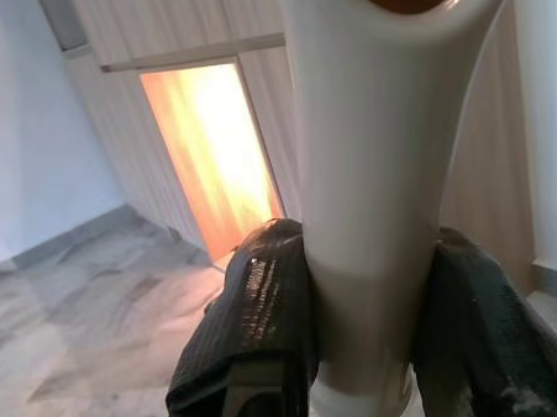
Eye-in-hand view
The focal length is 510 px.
From the camera, how far is the broom handle seen at (376, 159)? Answer in a sentence.
=> The broom handle seen at (376, 159) has a depth from the camera of 6.4 cm.
From the camera, how far is the surface at (220, 24)? Answer in a sentence.
=> The surface at (220, 24) has a depth from the camera of 110.4 cm.
From the camera, how far is the surface at (390, 274)? Answer in a sentence.
=> The surface at (390, 274) has a depth from the camera of 7.4 cm.
From the camera, how far is the surface at (523, 304)? Answer in a sentence.
=> The surface at (523, 304) has a depth from the camera of 6.9 cm.
From the camera, how far is the surface at (378, 107)? Answer in a sentence.
=> The surface at (378, 107) has a depth from the camera of 6.0 cm.
